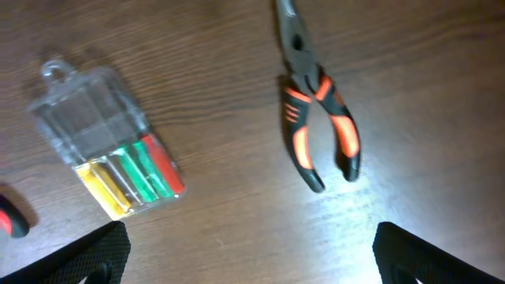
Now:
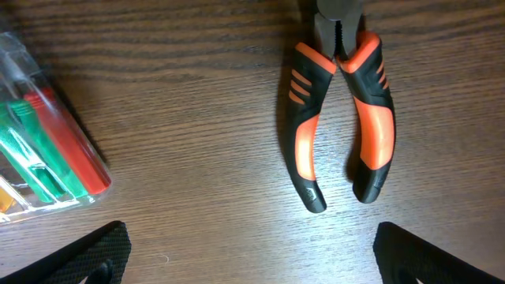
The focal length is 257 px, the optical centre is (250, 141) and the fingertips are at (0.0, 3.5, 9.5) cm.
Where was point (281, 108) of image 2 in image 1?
[284, 127]
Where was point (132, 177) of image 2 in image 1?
[197, 182]
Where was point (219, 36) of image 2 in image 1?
[242, 91]
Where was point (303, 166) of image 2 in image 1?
[303, 160]
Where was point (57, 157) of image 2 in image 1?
[157, 172]
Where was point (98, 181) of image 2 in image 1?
[180, 184]
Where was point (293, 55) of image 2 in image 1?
[284, 95]
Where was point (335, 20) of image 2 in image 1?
[304, 74]
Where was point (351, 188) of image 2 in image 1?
[342, 175]
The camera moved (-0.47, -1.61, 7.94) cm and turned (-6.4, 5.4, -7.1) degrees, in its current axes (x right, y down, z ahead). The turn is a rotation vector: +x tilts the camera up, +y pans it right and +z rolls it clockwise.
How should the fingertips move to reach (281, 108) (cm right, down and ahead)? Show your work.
Same point in image 1: (284, 127)
Lens distortion: small
With the camera's turn undone = (284, 127) rotated by (6.4, -5.4, 7.1) degrees = (263, 101)
Disparity in x = 263 - 281 = -18 px
Pixels from centre = 263 - 250 = 13 px
Depth = (focal length · move right - pixels from centre · move ahead) / disparity = (257 · (-0.47) - 13 · 7.94) / (-18) = (-120.79 - 103.22) / (-18) = -224.01 / (-18) = 12.4 cm
Right of the camera = (x - centre x) · depth / focal length = (281 - 250) · 12.4 / 257 = 1.5 cm
Down from the camera = (y - centre y) · depth / focal length = (108 - 141) · 12.4 / 257 = -1.6 cm
Offset = (right, down, depth) - fingertips = (1.5, -1.6, 12.4) - (0.0, 3.5, 9.5) = (1.5, -5.1, 2.9) cm
Would closing now pinch that exact spot? no
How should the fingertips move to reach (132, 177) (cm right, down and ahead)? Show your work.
Same point in image 1: (197, 182)
Lens distortion: small
With the camera's turn undone = (197, 182) rotated by (6.4, -5.4, 7.1) degrees = (169, 145)
Disparity in x = 169 - 132 = 37 px
Pixels from centre = 169 - 250 = -81 px
Depth = (focal length · move right - pixels from centre · move ahead) / disparity = (257 · (-0.47) - (-81) · 7.94) / 37 = (-120.79 - (-643.14)) / 37 = 522.35 / 37 = 14.1 cm
Right of the camera = (x - centre x) · depth / focal length = (132 - 250) · 14.1 / 257 = -6.5 cm
Down from the camera = (y - centre y) · depth / focal length = (177 - 141) · 14.1 / 257 = 2.0 cm
Offset = (right, down, depth) - fingertips = (-6.5, 2.0, 14.1) - (0.0, 3.5, 9.5) = (-6.5, -1.5, 4.6) cm
Would closing now pinch that exact spot? no
